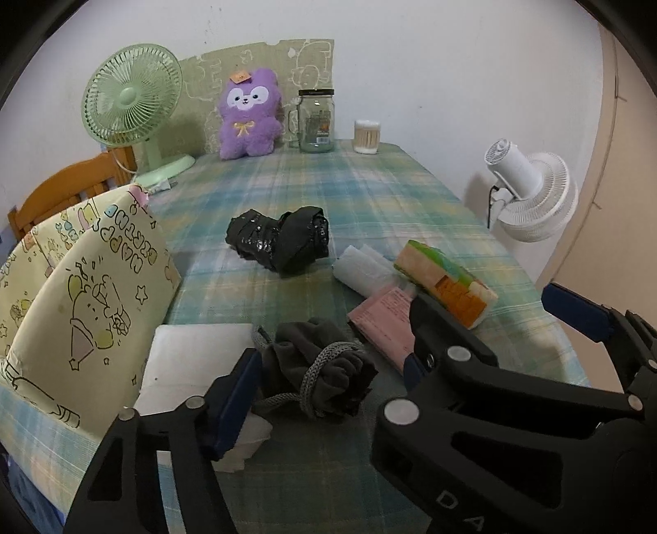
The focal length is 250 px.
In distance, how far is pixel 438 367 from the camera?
0.216 ft

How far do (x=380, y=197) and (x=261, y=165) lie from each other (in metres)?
0.246

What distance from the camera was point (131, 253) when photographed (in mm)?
123

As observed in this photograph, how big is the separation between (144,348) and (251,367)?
3.95 inches

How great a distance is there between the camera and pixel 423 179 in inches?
14.85

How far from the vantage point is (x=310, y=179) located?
1.168 ft

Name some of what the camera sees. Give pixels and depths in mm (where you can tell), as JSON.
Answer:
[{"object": "purple plush toy", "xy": [249, 115], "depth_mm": 407}, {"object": "wooden chair", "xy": [70, 189]}, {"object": "grey drawstring pouch", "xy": [325, 370], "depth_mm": 107}, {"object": "white folded cloth", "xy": [193, 370], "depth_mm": 112}, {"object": "white floor fan", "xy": [530, 197], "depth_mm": 466}, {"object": "glass jar", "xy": [316, 121]}]

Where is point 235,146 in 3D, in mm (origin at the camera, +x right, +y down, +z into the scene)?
(-200, -293, 440)

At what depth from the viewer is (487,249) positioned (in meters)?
0.237

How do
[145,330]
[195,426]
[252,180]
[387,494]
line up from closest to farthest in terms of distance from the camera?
[195,426] < [387,494] < [145,330] < [252,180]

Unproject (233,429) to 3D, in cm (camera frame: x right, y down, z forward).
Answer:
(-3.3, 4.8, 7.1)

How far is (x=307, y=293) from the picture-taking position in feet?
0.624

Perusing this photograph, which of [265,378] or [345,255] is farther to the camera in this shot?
[345,255]

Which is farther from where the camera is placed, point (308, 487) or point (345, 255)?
point (345, 255)

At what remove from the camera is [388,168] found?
407mm

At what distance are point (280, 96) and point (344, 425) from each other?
589mm

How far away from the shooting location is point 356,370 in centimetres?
11.0

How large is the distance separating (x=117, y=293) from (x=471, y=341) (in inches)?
6.79
